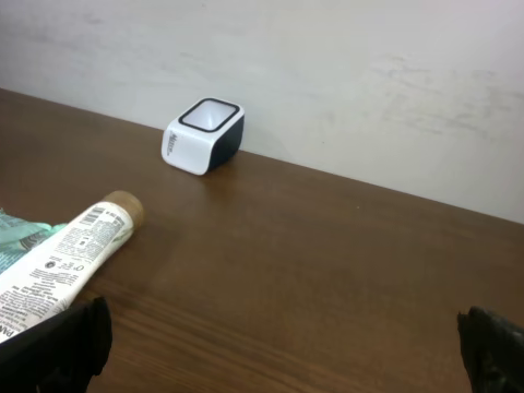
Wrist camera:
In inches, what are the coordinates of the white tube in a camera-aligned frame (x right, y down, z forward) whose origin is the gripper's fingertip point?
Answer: (-7.3, 1.5, 6.8)
